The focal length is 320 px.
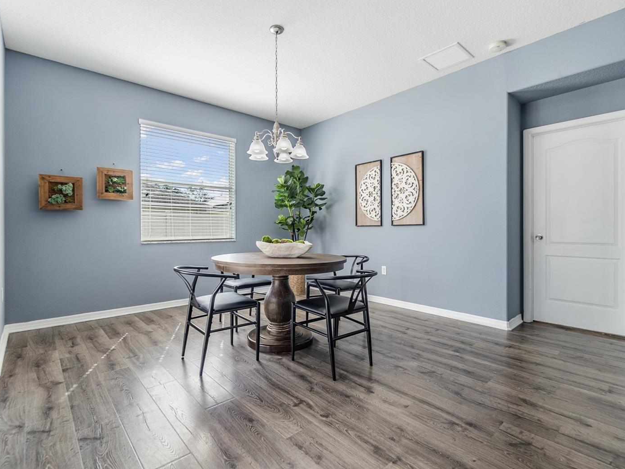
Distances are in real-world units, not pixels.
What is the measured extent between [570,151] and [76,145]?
5064 mm

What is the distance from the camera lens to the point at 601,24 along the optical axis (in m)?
2.67

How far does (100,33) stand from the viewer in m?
2.84

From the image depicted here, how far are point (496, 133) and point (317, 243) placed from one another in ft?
9.73

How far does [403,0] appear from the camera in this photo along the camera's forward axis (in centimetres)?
248

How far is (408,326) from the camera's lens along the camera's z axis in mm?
3350

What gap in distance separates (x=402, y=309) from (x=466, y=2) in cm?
312

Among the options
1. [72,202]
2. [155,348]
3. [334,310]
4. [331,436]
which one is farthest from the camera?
[72,202]

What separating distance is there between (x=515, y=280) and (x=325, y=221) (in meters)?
2.70

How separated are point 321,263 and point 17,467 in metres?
1.79

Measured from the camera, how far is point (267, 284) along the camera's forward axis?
3317 mm

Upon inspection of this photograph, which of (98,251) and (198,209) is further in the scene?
(198,209)

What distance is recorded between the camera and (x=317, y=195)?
16.5 ft

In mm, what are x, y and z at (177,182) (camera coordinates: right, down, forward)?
(-1749, -670, 4202)

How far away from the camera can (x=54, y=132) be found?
10.9 ft

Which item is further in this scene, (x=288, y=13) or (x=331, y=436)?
(x=288, y=13)

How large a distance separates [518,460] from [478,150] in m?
2.88

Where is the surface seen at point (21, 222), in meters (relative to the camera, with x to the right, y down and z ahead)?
(-2.85, -0.12, 3.16)

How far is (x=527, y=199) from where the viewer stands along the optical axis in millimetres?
3496

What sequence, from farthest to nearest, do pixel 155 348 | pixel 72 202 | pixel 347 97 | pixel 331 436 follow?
pixel 347 97 → pixel 72 202 → pixel 155 348 → pixel 331 436

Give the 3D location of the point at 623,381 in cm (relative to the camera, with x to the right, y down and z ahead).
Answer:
(203, 96, 213)

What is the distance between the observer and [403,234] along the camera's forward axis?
162 inches

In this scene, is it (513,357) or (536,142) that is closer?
(513,357)
